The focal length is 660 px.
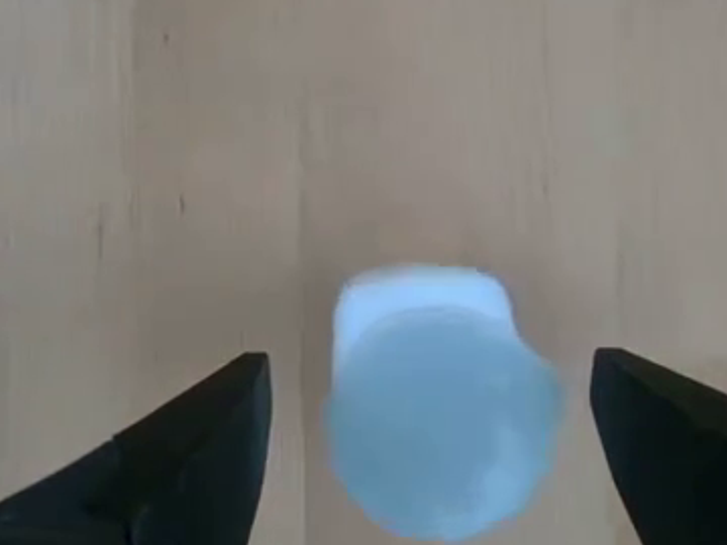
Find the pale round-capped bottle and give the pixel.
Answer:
(441, 406)

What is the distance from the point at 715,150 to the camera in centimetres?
18.8

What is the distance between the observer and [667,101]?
18.7cm

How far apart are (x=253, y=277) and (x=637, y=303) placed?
0.113m

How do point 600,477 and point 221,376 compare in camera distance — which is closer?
point 221,376

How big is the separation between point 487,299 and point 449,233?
0.220 ft

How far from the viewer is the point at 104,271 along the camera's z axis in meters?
0.196

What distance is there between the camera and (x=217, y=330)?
195mm

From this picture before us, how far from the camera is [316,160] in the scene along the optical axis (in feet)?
0.629

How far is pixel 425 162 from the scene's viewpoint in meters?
0.191

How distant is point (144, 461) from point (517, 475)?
6.7cm

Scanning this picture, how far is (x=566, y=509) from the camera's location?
194 millimetres

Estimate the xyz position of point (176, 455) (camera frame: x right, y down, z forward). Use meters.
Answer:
(-0.020, 0.019, 0.069)

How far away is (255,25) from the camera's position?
7.50 inches

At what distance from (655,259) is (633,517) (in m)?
0.114

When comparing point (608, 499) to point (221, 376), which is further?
point (608, 499)

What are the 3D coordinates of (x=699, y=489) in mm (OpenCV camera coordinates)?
(40, 26, 77)
